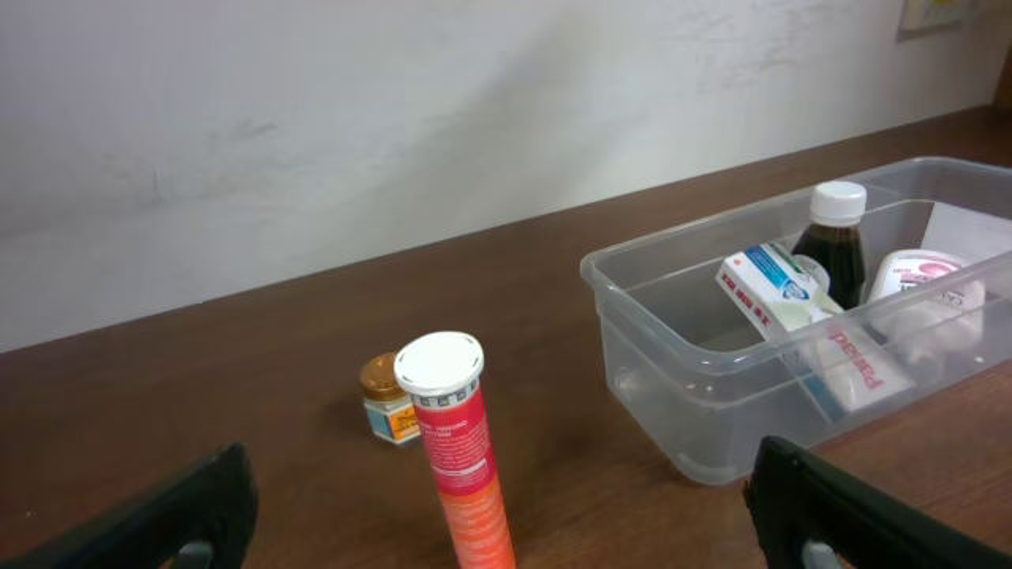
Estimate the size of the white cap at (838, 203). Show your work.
Physical size ≈ 2.9 cm
Edge pixels: (838, 182), (838, 226)
Apparent size = 226 - 182 = 44 px
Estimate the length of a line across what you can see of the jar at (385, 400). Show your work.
Physical size ≈ 6.0 cm
Edge pixels: (371, 360), (402, 443)
Apparent size = sqrt((402 - 371)^2 + (443 - 360)^2) = 89 px
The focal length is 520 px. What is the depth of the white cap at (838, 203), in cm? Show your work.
Depth = focal length * physical size / apparent size = 520 * 2.9 / 44 = 34.3 cm
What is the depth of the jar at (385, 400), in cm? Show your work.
Depth = focal length * physical size / apparent size = 520 * 6.0 / 89 = 35.1 cm
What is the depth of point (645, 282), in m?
0.349
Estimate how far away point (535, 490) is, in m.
0.300
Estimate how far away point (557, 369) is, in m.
0.395
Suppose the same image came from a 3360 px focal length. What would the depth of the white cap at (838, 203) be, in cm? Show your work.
Depth = focal length * physical size / apparent size = 3360 * 2.9 / 44 = 221.5 cm
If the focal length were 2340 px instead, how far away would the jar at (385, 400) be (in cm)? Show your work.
Depth = focal length * physical size / apparent size = 2340 * 6.0 / 89 = 157.8 cm
